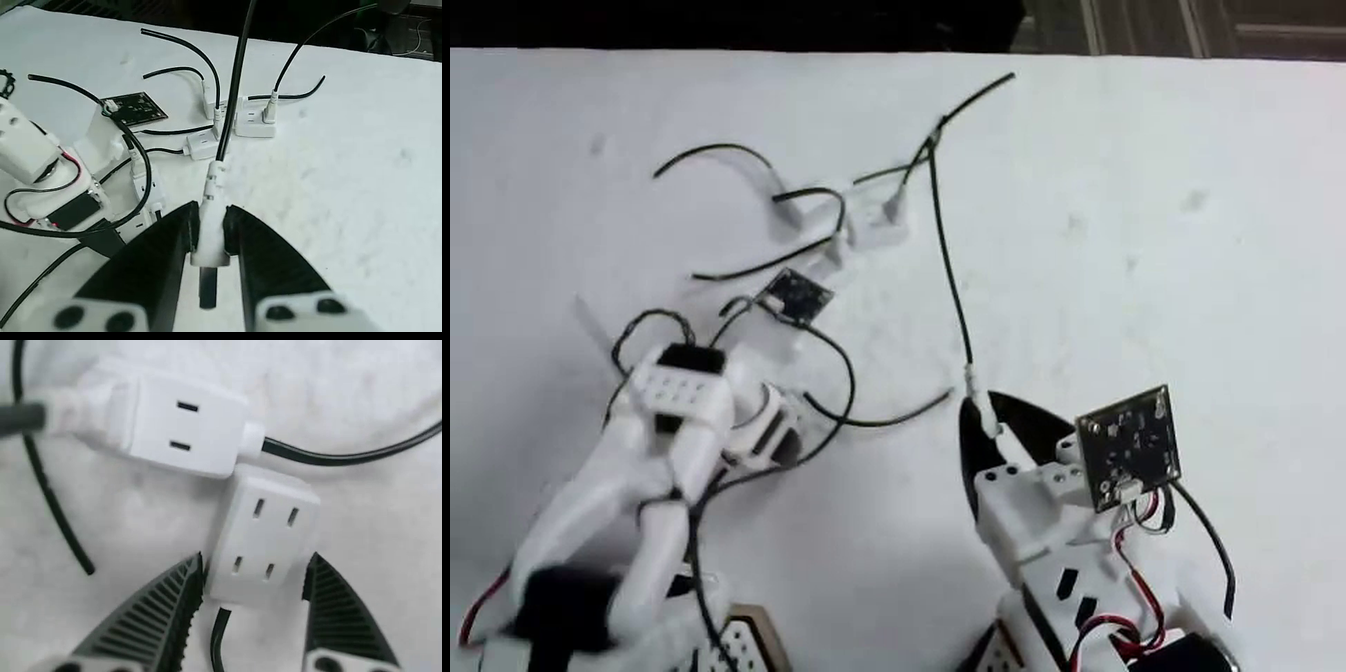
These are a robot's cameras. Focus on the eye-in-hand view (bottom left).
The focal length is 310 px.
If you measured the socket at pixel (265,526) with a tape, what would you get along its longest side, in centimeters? 4.5 centimeters.
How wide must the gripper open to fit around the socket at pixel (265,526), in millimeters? 26 millimeters.
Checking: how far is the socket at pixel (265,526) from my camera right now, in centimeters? 9.5 centimeters.
